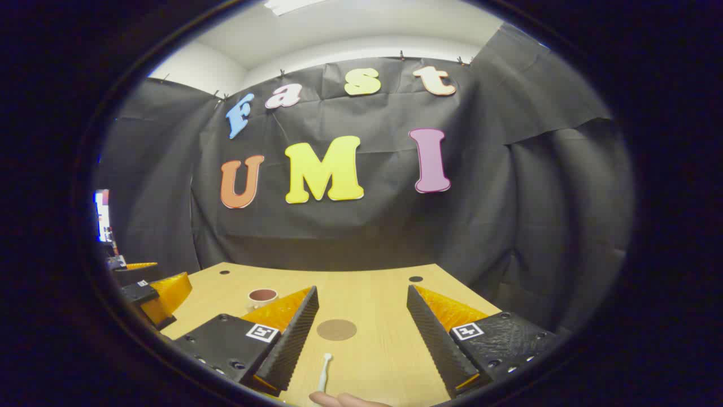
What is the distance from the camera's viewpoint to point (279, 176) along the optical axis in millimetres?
816

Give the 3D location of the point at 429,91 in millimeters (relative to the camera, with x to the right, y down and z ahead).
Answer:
(353, -705, 717)

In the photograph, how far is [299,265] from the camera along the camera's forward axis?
30.62 inches

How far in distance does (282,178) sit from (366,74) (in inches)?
33.61

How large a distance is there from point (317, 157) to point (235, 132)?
27.63 inches

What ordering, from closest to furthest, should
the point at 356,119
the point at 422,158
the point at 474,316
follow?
the point at 474,316, the point at 422,158, the point at 356,119

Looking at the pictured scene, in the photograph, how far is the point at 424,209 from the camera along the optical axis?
2.398 feet

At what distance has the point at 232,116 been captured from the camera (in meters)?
0.887

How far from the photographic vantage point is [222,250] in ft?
2.646

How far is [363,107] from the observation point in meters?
0.798

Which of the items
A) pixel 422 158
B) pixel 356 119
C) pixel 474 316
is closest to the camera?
pixel 474 316

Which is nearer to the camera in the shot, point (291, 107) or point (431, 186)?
point (431, 186)

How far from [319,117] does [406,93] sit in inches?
19.21

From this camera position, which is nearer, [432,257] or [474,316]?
[474,316]

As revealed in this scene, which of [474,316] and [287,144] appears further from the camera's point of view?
[287,144]

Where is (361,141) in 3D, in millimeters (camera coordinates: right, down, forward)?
(-6, -348, 780)

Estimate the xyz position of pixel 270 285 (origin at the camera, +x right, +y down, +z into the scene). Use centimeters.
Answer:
(-37.1, 35.3, 59.5)

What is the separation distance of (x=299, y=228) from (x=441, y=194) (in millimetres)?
649

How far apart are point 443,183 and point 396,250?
1.259 feet

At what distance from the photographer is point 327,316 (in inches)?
16.51

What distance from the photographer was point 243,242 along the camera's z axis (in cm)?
79.2

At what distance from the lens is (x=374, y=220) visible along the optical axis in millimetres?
753

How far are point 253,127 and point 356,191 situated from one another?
0.814 metres
